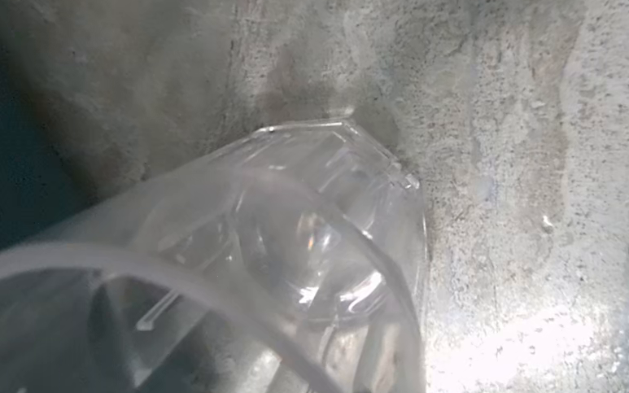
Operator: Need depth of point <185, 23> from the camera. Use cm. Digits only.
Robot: 16.0
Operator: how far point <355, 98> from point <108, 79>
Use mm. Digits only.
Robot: 78
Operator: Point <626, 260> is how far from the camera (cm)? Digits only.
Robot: 14.3
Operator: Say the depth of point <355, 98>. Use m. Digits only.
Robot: 0.151
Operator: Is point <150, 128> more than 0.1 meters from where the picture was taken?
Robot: Yes.
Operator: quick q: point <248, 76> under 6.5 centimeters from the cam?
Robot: No.
